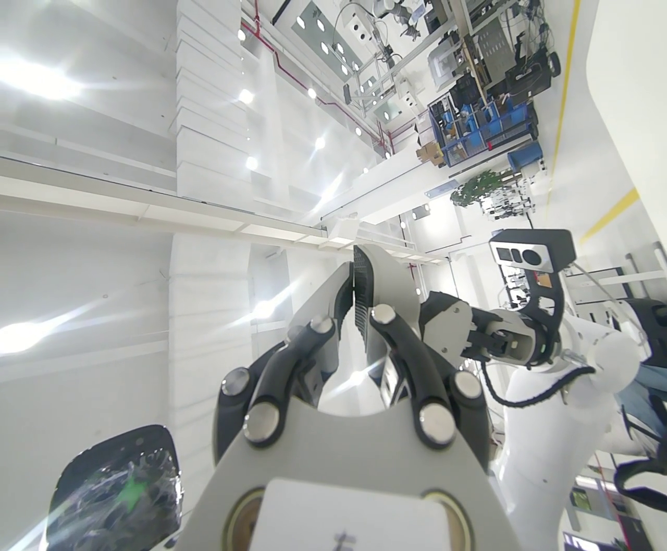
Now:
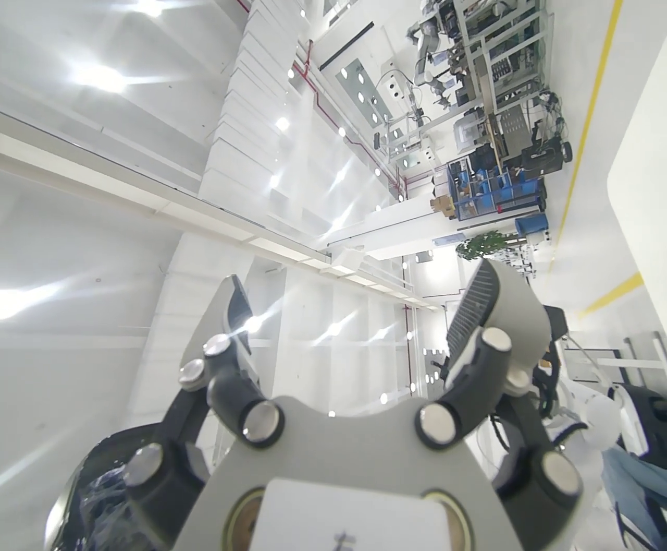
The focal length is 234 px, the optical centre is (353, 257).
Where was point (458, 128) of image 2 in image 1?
[433, 61]
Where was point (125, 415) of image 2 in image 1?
[168, 410]
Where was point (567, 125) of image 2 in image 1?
[552, 31]
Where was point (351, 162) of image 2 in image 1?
[329, 125]
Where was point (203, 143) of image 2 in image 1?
[167, 135]
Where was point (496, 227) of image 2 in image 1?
[488, 166]
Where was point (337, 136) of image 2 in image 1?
[308, 99]
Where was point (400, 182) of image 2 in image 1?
[385, 138]
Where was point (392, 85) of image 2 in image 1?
[356, 26]
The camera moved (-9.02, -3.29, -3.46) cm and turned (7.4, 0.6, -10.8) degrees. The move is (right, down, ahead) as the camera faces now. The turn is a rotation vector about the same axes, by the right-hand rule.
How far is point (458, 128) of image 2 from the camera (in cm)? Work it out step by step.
Match in image 1: (433, 61)
Lens distortion: small
Without the rotation = (433, 61) rotated by (-7.4, -0.6, 10.8) degrees = (453, 124)
Parallax in x = 453 − 458 = -5 px, too small to triangulate
Estimated depth ≈ 407.3 cm
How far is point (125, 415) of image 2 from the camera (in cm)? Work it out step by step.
Match in image 1: (168, 410)
Lens distortion: small
Without the rotation = (168, 410) rotated by (-7.4, -0.6, 10.8) degrees = (116, 416)
Parallax in x = 116 − 125 = -9 px, too small to triangulate
Estimated depth ≈ 334.3 cm
